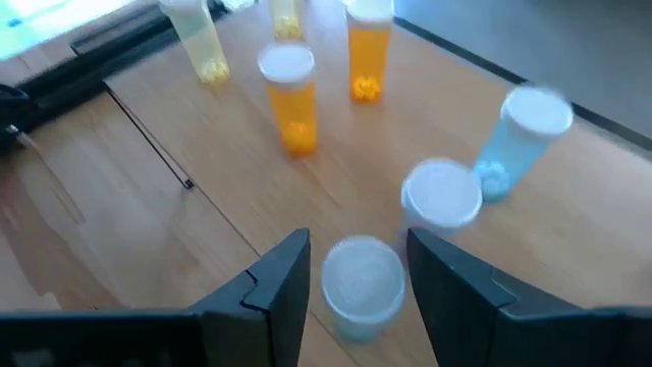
Input: Depth check: is the spot at (453, 24) in front of the spot at (238, 302) from the camera's point of view?
Output: no
Input: How far is the spot at (376, 30) from me, looking through this camera? Roughly is fine.
Output: 17 centimetres
Input: the spot at (442, 57) further than 20 centimetres from cam
Output: yes
Input: How far into the scene is the spot at (23, 73), counting from the camera? Roughly is fine.
Output: 47 centimetres
Input: Which one is more distant from the lens: the spot at (300, 98) or the spot at (99, 180)?
Output: the spot at (99, 180)
Input: Between the spot at (99, 180) and the spot at (23, 73), what's the distance? Roughly is fine.
Output: 26 centimetres
